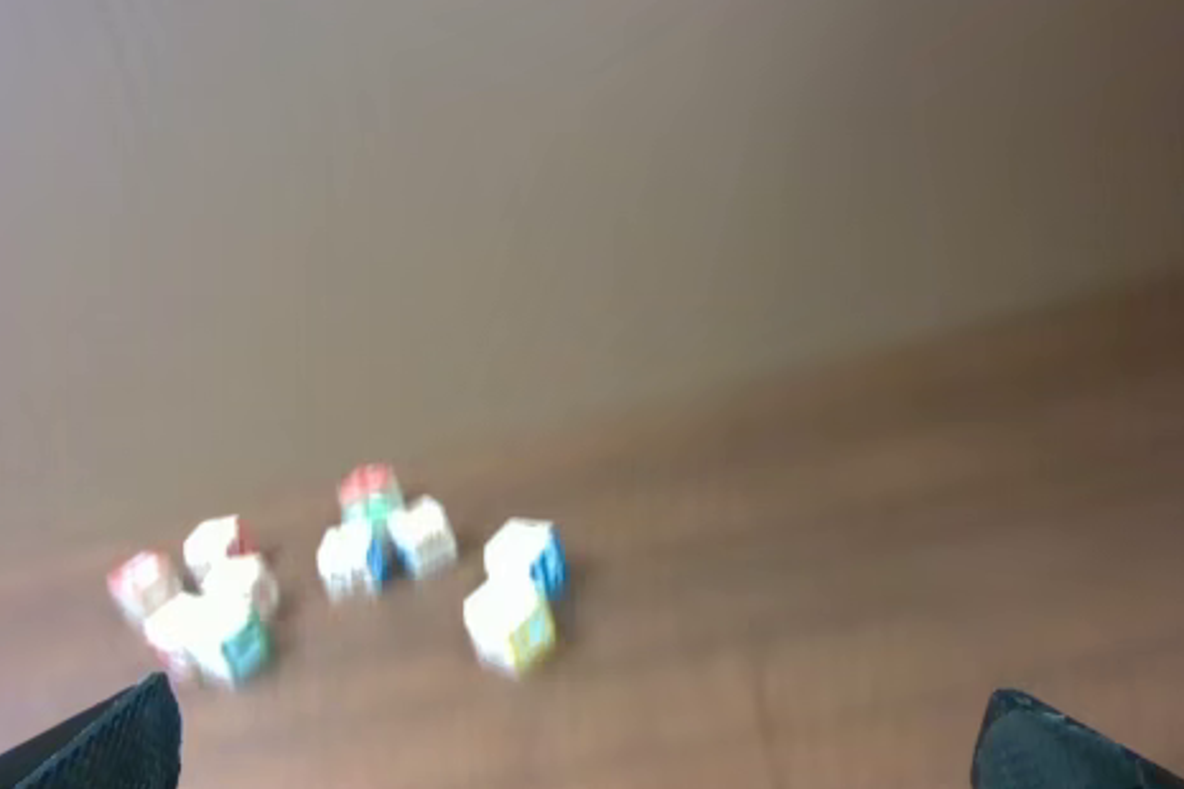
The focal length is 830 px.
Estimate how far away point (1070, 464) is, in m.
0.43
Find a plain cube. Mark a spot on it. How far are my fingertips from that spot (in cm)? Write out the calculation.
Where the fingertips would meet: at (576, 728), depth: about 9.5 cm
Plain cube: at (525, 545), depth: about 44.8 cm
Forward = object depth - fingertip depth = 44.8 - 9.5 = 35.3 cm
Right of the fingertips: about -2.8 cm
Down from the fingertips: about 3.0 cm
Straight-line distance = sqrt(forward^2 + right^2 + down^2) = sqrt(35.3^2 + (-2.8)^2 + 3.0^2) = 35.5 cm
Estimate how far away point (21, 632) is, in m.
0.56
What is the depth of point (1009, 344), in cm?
56.7
